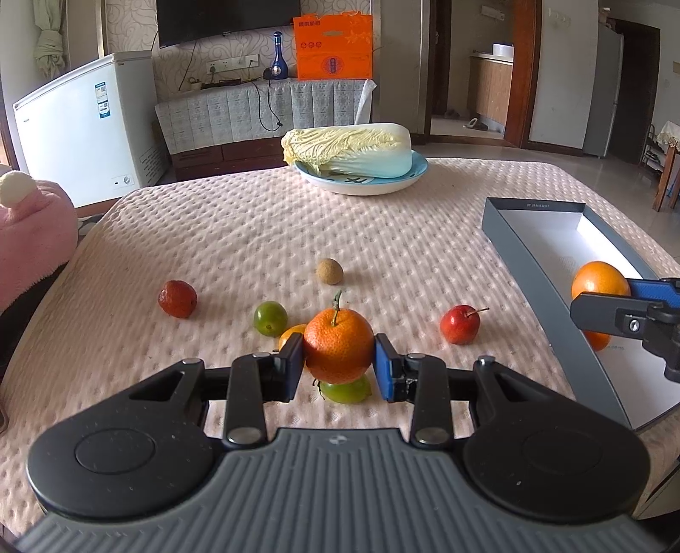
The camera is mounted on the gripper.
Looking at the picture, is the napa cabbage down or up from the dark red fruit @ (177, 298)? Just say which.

Up.

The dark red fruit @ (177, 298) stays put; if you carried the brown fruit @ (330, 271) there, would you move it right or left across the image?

Left.

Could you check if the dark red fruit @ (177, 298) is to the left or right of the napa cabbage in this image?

Left.

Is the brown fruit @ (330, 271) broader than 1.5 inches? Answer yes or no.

No.

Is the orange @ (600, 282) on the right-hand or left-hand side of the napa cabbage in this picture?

Right.

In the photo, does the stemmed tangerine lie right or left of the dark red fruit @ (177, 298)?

Right.

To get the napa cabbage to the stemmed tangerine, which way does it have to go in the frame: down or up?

Down.

